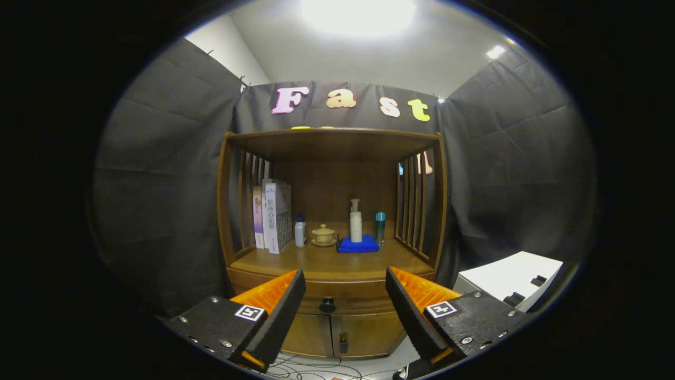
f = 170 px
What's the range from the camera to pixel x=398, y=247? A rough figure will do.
56 centimeters
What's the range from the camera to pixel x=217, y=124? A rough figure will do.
83 centimeters
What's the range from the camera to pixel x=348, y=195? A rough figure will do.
69 centimeters
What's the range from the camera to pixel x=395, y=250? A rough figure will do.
52 centimeters
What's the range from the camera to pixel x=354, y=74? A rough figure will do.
137 centimeters
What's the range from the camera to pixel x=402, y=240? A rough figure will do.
59 centimeters
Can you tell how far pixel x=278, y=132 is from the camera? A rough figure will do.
34 centimeters
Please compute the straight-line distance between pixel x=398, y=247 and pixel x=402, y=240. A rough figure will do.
5 centimeters
